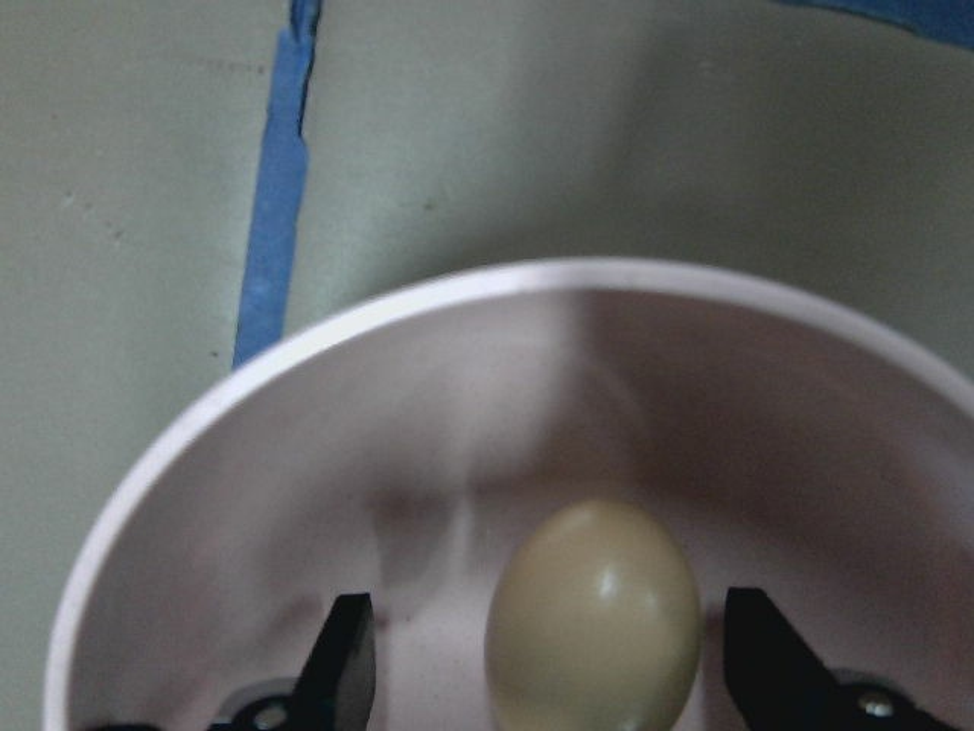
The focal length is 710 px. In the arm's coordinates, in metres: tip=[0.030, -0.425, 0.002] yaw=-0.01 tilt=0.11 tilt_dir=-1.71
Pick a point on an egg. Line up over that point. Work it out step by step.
Egg: pixel (594, 620)
Going straight down, the gripper lands at: (545, 621)
Error right in the picture ~ 0.008 m
Error up in the picture ~ 0.017 m
Picture right, in the arm's axes = (cos(yaw), sin(yaw)) = (cos(-0.01), sin(-0.01)) = (1.000, -0.010)
Picture up, in the arm's axes = (-sin(yaw), cos(yaw)) = (0.010, 1.000)
Move = error right * picture right + error up * picture up = 0.008 * (1.000, -0.010) + 0.017 * (0.010, 1.000) = (0.008, 0.017) m
Goal = tip + move = (0.030, -0.425) + (0.008, 0.017) = (0.038, -0.408) m
Length of the move = sqrt(0.008**2 + 0.017**2) = 0.019 m
Lined up before moving (within 0.02 m)? 0.019 < 0.02, so yes
